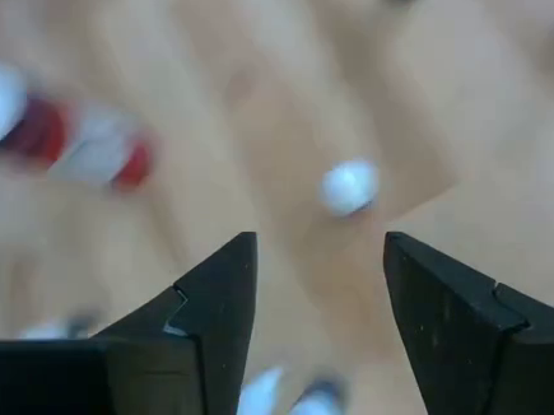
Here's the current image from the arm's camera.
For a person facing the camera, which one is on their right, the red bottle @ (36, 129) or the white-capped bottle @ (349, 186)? the red bottle
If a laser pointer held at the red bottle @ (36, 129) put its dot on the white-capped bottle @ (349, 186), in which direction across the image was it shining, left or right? right
